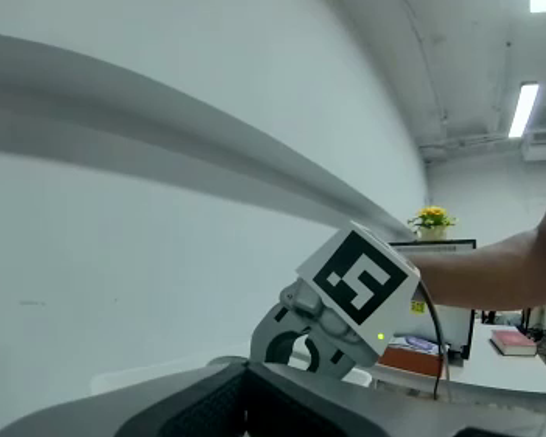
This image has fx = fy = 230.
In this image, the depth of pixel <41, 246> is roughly 0.333 m.
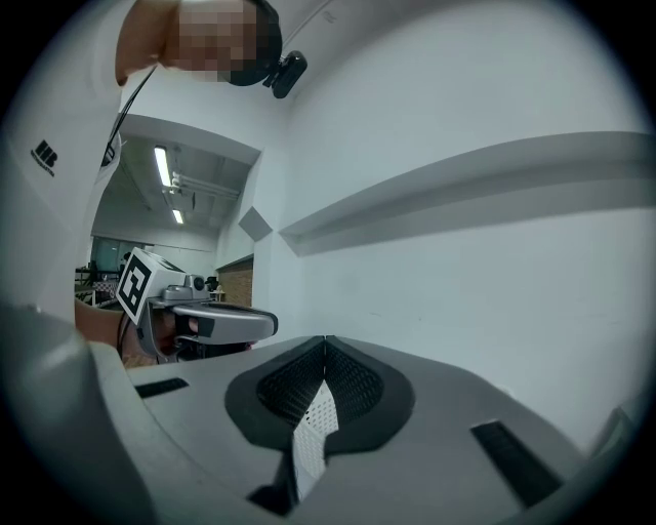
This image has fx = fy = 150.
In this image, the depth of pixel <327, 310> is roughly 0.783 m.
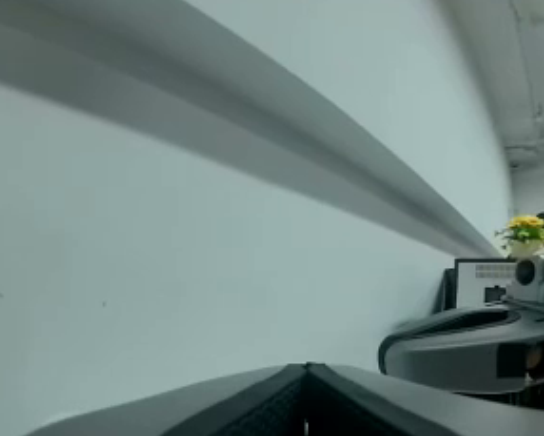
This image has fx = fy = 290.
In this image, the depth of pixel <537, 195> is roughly 3.143 m.
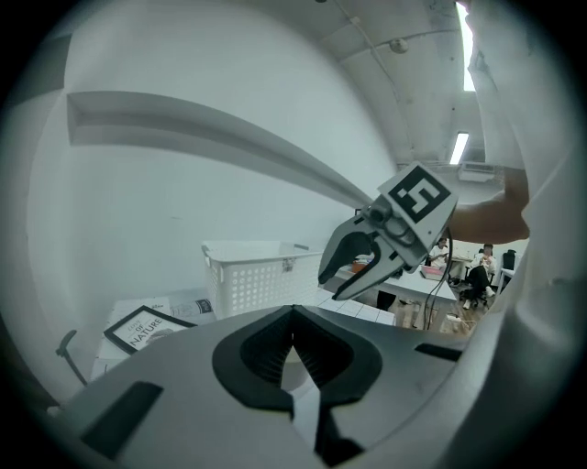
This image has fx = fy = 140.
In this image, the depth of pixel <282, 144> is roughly 0.663 m.
